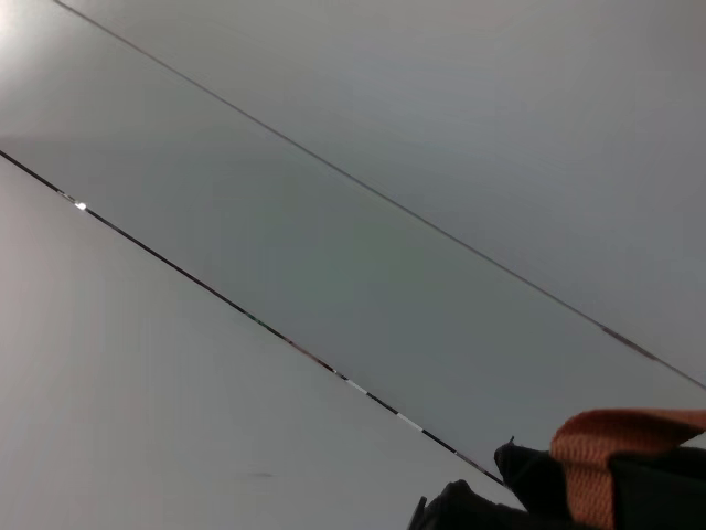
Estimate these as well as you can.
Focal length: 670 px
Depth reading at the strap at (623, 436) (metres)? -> Roughly 0.200 m from the viewpoint.
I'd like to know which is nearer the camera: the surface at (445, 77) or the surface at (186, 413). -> I'd say the surface at (445, 77).
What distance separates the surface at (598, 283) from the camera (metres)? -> Somewhere near 0.510 m.
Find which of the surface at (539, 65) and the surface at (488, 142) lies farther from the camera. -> The surface at (488, 142) is farther.
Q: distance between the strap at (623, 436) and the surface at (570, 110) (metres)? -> I get 0.264 m.
